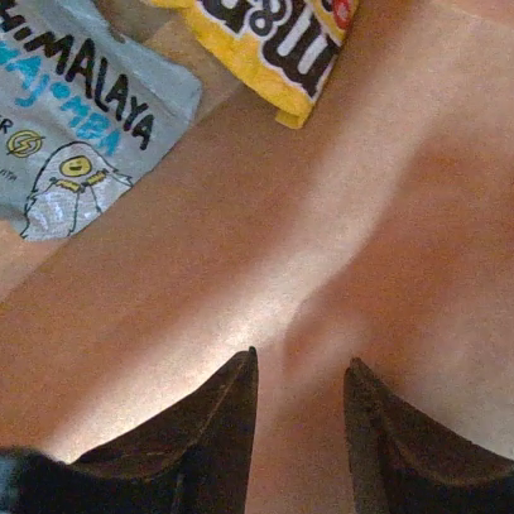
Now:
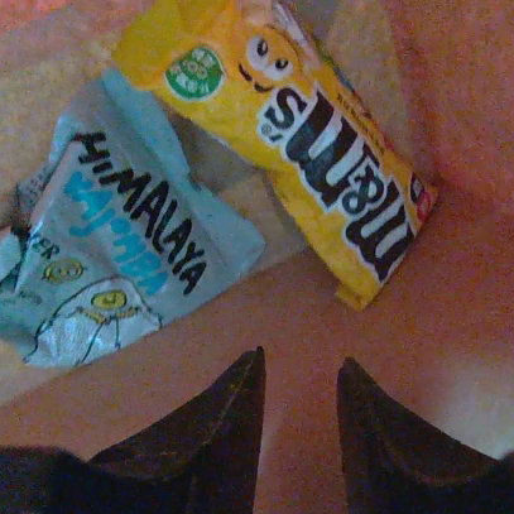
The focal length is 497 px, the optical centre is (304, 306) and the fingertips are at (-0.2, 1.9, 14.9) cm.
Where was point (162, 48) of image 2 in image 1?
out of view
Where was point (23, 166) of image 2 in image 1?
out of view
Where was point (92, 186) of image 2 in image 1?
[20, 53]
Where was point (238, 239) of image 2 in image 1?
[175, 86]
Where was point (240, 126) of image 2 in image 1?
out of view
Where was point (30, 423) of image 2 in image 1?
[51, 304]
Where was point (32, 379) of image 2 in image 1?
[37, 254]
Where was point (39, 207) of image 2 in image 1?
out of view
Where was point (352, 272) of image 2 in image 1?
[282, 94]
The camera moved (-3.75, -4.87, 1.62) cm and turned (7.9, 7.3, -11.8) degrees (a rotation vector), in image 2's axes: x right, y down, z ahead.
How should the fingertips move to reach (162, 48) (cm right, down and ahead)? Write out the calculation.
In image 1: out of view, so can't triangulate
Depth ≈ 13.6 cm
Right of the camera = (x - centre x) · depth / focal length = (162 - 304) · 13.6 / 497 = -3.9 cm
Down from the camera = (y - centre y) · depth / focal length = (48 - 306) · 13.6 / 497 = -7.1 cm
From the fingertips = (right, down, depth) - fingertips = (-3.9, -7.1, 13.6) - (-0.2, 1.9, 14.9) = (-3.7, -9.0, -1.3) cm
Would closing now pinch that exact spot? no
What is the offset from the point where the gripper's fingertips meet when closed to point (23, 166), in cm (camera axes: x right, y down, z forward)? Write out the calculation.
In image 1: out of view, so can't triangulate
Depth ≈ 15.4 cm
Right of the camera = (x - centre x) · depth / focal length = (23 - 304) · 15.4 / 497 = -8.7 cm
Down from the camera = (y - centre y) · depth / focal length = (166 - 306) · 15.4 / 497 = -4.3 cm
From the fingertips = (right, down, depth) - fingertips = (-8.7, -4.3, 15.4) - (-0.2, 1.9, 14.9) = (-8.5, -6.2, 0.5) cm
Would closing now pinch that exact spot? no
